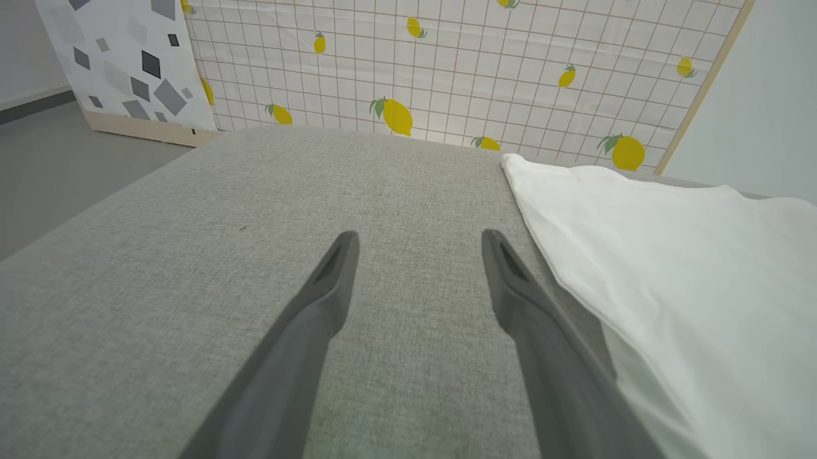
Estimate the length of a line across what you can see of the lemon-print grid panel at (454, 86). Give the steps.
True size ≈ 126.1 cm
Opposite edges: (210, 86), (710, 86)
Apparent size = 710 - 210 = 500 px
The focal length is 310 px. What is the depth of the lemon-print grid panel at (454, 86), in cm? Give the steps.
Distance from the camera = focal length × true size / apparent size = 310 × 126.1 / 500 = 78.2 cm
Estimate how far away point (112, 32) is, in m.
0.850
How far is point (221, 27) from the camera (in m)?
0.786
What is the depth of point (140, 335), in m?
0.142
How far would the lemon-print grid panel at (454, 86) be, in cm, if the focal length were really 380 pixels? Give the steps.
Distance from the camera = focal length × true size / apparent size = 380 × 126.1 / 500 = 95.8 cm
